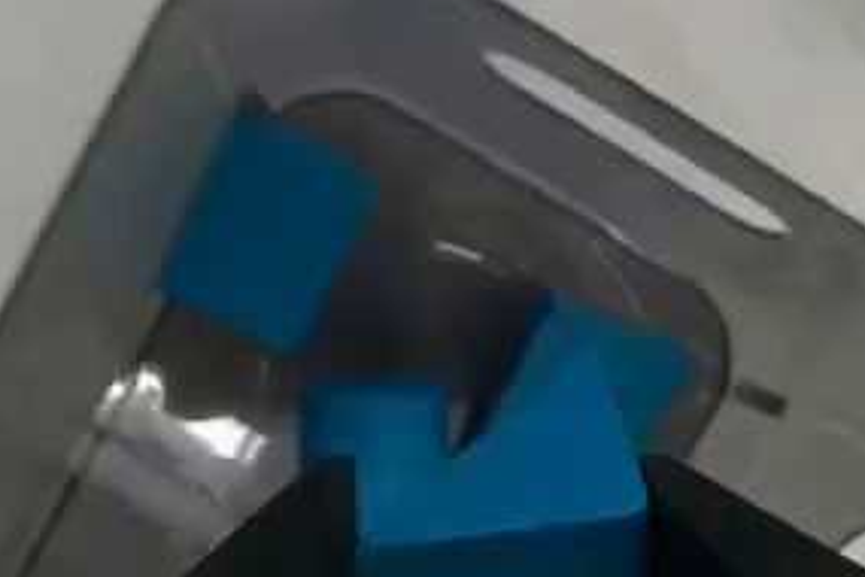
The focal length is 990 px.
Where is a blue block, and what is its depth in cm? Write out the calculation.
Position in the image: (283, 201)
Edge pixels: (222, 324), (312, 145)
Size in the image = sqrt((312 - 222)^2 + (324 - 145)^2) = 200 px
True size ≈ 4.0 cm
Distance from the camera = focal length * true size / size in the image = 990 * 4.0 / 200 = 19.8 cm
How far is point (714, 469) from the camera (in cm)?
23.4
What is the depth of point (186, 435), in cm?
22.8
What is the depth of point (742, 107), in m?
0.229
